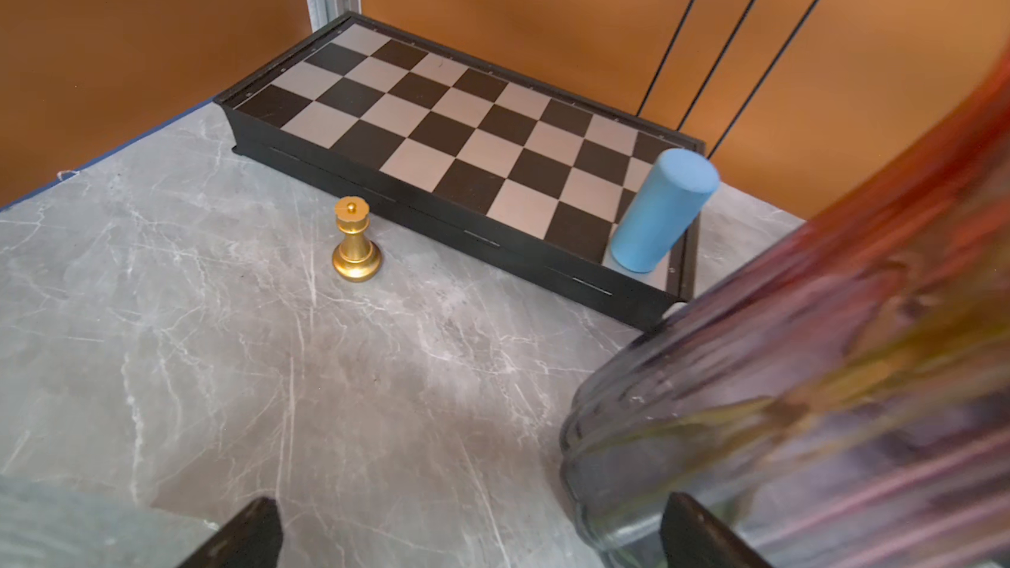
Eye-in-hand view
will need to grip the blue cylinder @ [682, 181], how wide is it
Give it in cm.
2.8 centimetres

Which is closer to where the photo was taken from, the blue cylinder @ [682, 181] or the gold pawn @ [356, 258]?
the blue cylinder

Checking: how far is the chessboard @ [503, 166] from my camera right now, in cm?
26.1 centimetres

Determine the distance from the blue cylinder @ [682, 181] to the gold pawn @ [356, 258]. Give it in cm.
17.5 centimetres

